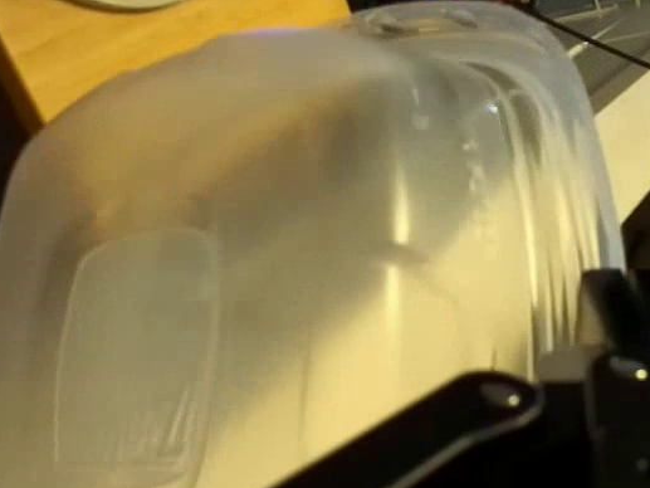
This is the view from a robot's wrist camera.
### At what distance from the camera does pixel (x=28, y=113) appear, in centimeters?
55.0 centimeters.

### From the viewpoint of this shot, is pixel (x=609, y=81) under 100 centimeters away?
yes

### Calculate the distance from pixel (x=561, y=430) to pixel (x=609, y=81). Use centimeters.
Looks like 80.1 centimeters.

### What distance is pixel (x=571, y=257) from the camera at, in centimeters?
About 17.9 centimeters.

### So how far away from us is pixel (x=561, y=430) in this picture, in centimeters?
I'd estimate 12.0 centimeters.

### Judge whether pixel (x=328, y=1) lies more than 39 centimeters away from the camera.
yes

